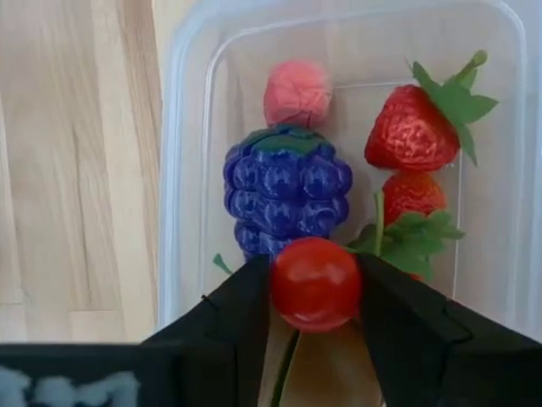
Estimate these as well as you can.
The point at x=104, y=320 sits 22.2 centimetres from the camera.
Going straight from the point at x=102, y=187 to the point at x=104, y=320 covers 8.1 centimetres.
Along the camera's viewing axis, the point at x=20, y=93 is 25.3 centimetres out.
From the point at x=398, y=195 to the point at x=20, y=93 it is 26.0 centimetres.
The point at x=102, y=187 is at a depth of 22.1 centimetres.
